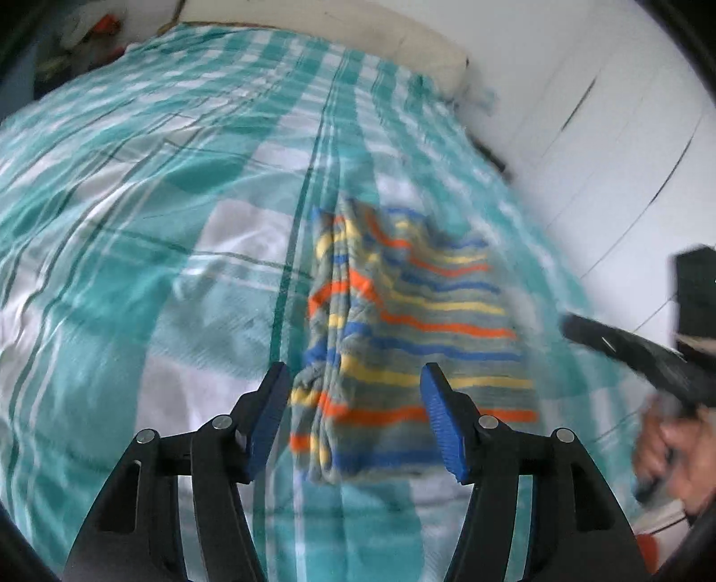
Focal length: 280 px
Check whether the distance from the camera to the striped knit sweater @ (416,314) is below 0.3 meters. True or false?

true

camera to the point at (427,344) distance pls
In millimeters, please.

Maybe 200 millimeters.

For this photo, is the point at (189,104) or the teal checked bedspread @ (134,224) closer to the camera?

Going with the teal checked bedspread @ (134,224).

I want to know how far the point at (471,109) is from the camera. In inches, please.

Roughly 57.4 inches.

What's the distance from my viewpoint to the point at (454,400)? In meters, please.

Maybe 0.085 meters.

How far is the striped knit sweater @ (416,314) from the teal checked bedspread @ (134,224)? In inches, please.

It comes to 9.6 inches.

